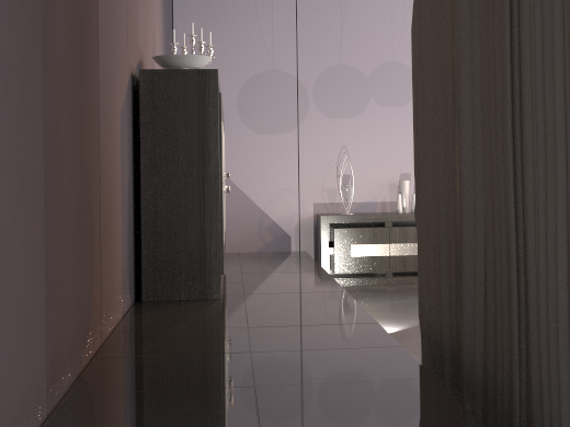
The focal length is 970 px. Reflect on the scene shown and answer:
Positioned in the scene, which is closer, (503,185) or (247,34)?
(503,185)

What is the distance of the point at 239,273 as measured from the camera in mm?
5780

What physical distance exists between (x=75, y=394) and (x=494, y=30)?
58.3 inches

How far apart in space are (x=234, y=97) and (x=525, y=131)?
5.74 m

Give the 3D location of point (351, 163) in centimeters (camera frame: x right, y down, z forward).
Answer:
(55, -41, 796)

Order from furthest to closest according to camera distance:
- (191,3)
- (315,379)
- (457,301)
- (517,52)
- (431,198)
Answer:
(191,3) → (431,198) → (457,301) → (315,379) → (517,52)

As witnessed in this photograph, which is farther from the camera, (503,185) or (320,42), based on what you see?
(320,42)

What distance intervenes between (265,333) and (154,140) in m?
1.36

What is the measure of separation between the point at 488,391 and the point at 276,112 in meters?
5.42

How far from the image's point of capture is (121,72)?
410 cm

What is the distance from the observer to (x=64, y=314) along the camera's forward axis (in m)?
2.68

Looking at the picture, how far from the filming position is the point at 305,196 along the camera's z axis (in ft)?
26.1

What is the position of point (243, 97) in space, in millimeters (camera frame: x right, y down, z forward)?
(-332, -941, 7890)

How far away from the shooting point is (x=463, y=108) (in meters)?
2.89

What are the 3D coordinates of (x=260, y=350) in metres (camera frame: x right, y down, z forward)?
(-0.08, 0.45, 3.21)

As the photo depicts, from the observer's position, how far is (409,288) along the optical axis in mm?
7352

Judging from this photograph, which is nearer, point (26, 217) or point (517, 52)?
point (26, 217)

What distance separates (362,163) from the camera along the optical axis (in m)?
7.96

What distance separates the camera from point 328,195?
7.96 m

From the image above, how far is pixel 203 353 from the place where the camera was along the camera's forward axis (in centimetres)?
320

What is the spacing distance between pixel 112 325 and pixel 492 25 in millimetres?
1911

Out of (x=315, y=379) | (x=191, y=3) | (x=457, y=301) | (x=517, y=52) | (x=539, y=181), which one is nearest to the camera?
(x=539, y=181)

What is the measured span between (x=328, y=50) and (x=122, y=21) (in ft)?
12.9
